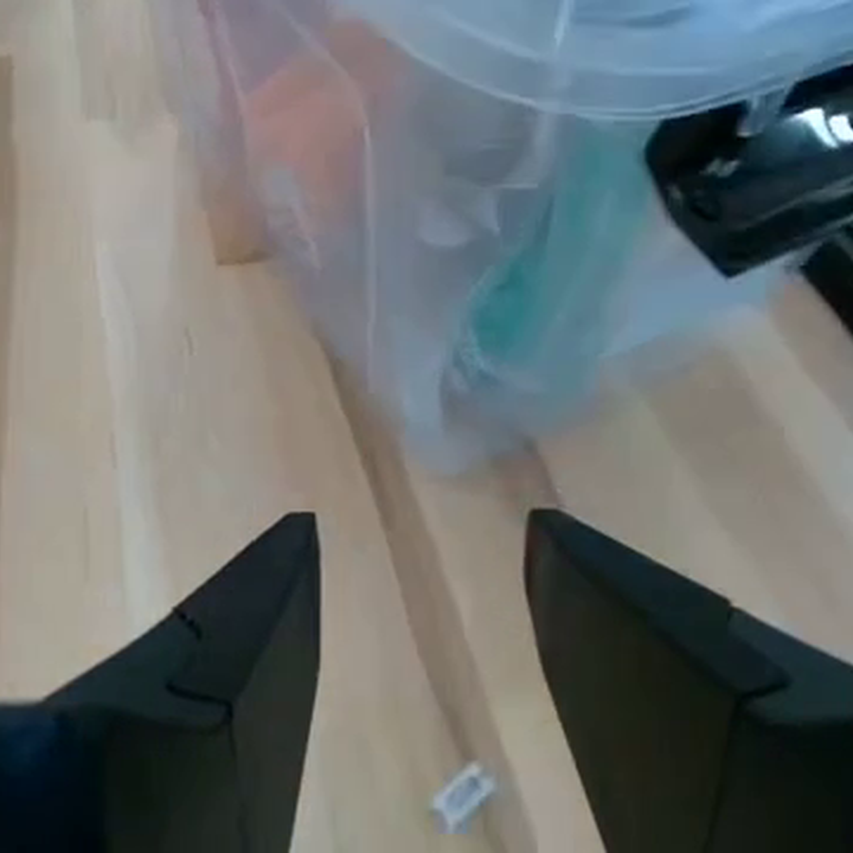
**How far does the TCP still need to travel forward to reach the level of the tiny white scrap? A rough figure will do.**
0.05 m

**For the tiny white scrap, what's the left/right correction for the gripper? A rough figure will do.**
0.02 m to the right

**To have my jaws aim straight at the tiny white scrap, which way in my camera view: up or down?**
Down

